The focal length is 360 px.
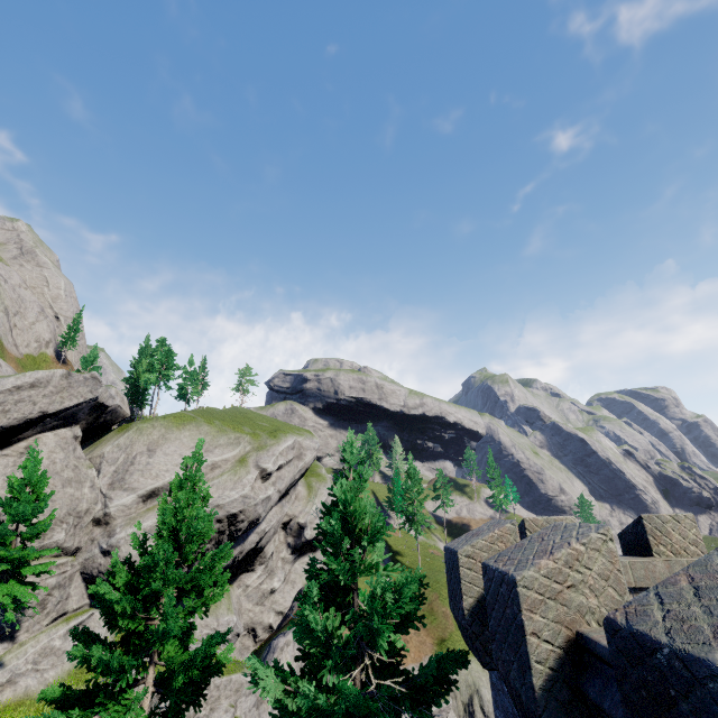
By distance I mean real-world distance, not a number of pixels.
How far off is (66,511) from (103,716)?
2675 centimetres

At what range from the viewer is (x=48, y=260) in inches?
2714

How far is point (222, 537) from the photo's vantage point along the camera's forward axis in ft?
112

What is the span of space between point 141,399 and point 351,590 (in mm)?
62322

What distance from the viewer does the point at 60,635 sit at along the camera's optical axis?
25828 mm

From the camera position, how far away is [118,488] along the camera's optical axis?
31.9 metres

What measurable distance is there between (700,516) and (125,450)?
4363 inches

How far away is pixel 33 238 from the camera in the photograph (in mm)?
72375

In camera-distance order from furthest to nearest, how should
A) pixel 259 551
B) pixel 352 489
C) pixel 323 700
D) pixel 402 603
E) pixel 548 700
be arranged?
pixel 259 551 > pixel 352 489 > pixel 402 603 > pixel 323 700 > pixel 548 700

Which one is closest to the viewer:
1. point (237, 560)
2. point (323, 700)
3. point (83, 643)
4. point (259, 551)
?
point (323, 700)

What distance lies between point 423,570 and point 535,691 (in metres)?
56.7

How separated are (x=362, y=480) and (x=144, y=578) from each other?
22.0 ft

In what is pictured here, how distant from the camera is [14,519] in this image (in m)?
22.1

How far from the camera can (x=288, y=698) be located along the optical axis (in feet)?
20.1

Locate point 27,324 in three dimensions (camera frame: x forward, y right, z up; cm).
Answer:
(5434, -5018, 518)

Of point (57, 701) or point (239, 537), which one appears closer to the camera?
point (57, 701)

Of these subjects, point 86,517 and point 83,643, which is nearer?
point 83,643

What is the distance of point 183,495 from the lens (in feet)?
36.0

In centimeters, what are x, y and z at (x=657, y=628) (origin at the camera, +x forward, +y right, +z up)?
(212, 176, -159)

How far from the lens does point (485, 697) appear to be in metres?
34.3

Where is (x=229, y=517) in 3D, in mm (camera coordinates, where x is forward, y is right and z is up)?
(34406, -12419, -15214)

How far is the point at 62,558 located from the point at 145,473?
802cm
